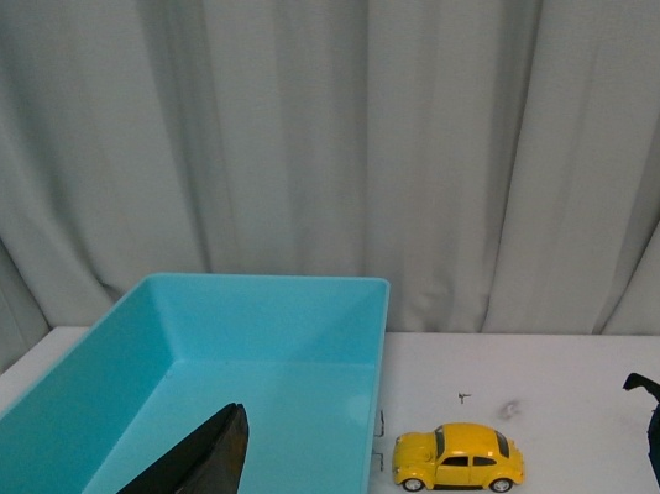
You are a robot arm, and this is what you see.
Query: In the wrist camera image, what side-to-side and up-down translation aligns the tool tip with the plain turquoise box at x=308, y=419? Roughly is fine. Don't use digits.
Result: Left nine centimetres / down twenty-five centimetres
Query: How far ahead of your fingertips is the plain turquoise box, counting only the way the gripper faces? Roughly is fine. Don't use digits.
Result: Twenty-six centimetres
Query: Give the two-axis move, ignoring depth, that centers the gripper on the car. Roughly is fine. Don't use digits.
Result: Right four centimetres / down twenty-two centimetres
